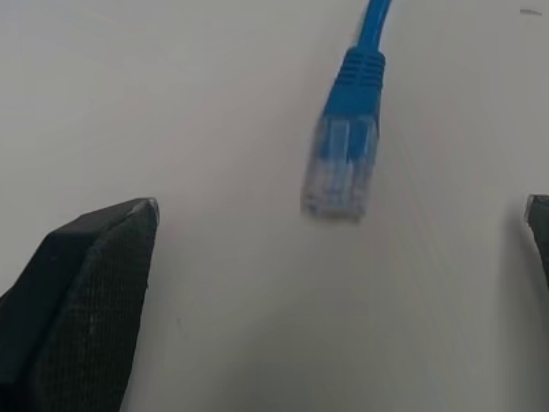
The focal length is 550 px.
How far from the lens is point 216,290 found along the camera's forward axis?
9.9cm

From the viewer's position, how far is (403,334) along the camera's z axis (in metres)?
0.10

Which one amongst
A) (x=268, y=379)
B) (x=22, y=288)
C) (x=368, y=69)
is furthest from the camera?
(x=368, y=69)

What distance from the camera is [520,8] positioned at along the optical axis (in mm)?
141

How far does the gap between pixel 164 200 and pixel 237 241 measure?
0.057 ft

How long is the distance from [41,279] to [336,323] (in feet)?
0.16

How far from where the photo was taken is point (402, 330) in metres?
0.10

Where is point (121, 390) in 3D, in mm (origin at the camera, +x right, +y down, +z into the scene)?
(-24, 28, 87)

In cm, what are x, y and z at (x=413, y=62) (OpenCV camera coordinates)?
(3.4, -3.5, 12.7)

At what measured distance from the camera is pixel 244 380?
0.299 ft

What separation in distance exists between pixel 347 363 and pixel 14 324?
0.05m

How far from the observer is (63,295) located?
67 millimetres

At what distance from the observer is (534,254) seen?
0.10m

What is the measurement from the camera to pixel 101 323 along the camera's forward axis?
76 millimetres

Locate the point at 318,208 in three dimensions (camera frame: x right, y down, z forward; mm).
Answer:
(9, 0, 108)

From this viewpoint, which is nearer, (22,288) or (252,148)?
(22,288)

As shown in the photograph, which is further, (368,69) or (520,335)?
(368,69)

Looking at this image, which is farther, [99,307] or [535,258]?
[535,258]

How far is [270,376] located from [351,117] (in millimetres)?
56

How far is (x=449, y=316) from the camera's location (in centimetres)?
9.6

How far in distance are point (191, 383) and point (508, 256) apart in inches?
2.45

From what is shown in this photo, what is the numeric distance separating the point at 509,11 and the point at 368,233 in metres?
0.08

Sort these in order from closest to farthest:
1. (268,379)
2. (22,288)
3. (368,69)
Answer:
(22,288), (268,379), (368,69)
